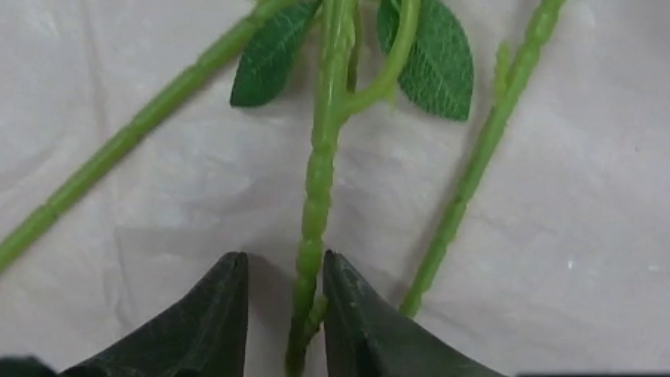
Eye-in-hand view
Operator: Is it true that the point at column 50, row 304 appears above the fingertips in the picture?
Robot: no
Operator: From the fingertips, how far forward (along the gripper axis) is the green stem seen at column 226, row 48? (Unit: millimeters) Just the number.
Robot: 36
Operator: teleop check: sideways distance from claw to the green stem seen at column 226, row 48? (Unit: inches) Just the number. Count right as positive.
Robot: -0.5
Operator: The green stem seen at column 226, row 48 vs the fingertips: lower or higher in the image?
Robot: higher
